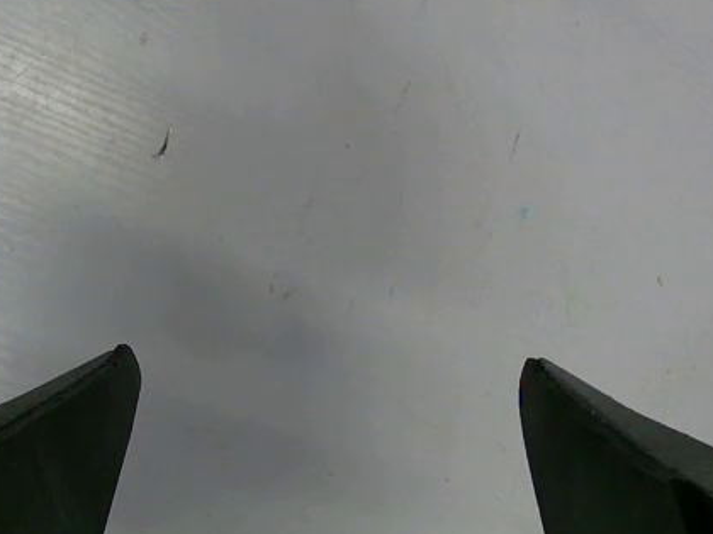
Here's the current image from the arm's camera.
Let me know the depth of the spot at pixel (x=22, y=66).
9.4 inches
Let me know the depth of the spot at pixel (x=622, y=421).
4.1 inches
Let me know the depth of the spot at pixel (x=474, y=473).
13.3 inches
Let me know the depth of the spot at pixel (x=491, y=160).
12.6 inches
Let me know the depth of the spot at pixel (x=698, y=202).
14.9 inches
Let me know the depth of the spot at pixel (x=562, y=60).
13.0 inches
